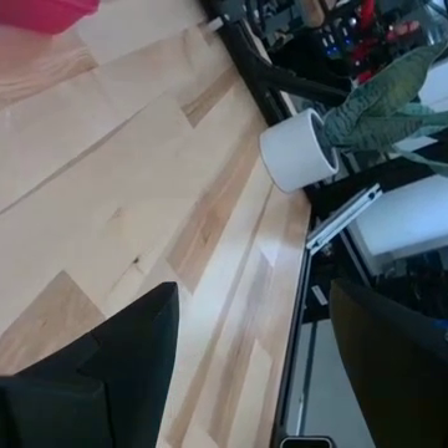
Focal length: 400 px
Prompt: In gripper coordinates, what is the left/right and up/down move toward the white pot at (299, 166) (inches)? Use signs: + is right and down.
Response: 3.9, 1.9

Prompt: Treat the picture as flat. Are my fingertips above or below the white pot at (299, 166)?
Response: below

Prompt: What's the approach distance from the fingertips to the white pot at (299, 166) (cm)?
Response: 43.3

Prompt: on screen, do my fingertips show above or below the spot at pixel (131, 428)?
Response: above

